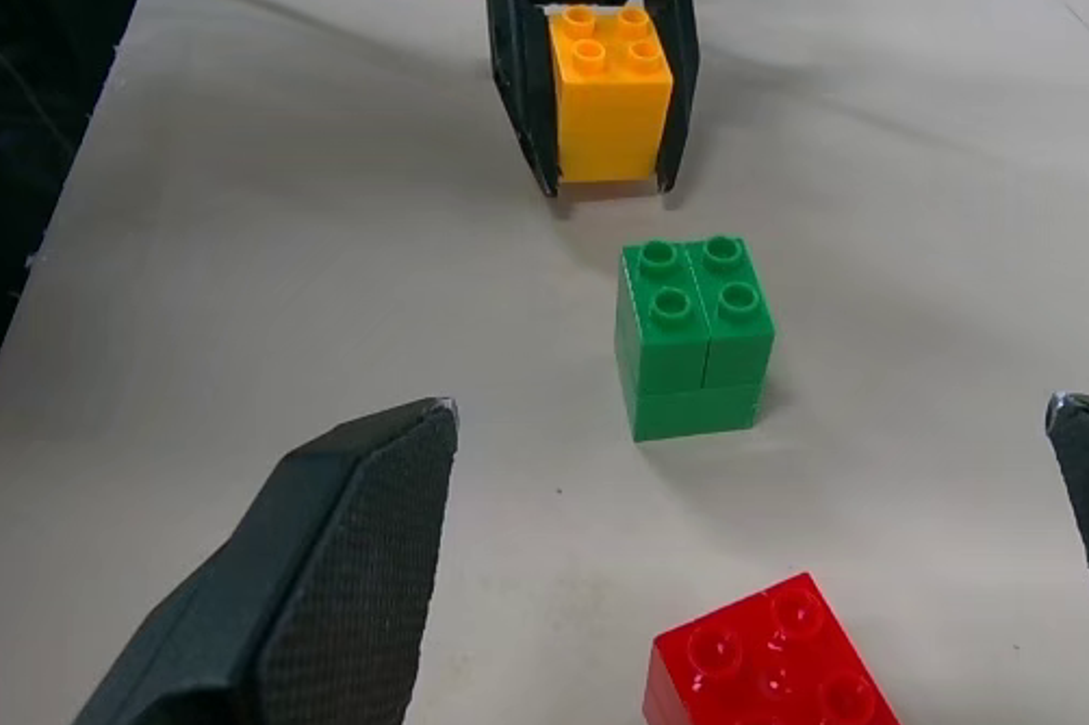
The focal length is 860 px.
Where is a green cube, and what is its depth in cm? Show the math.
Pixel: (734, 298)
Edges: (723, 234), (742, 385)
Apparent size = √((742 − 723)² + (385 − 234)²) = 152 px
Real size ≈ 3.3 cm
Distance = focal length × real size ÷ apparent size = 860 × 3.3 ÷ 152 = 18.7 cm
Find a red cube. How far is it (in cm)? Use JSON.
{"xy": [766, 717], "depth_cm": 12.4}
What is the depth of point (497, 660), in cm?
15.8
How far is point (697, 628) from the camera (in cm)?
13.3
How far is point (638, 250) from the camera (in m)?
0.190
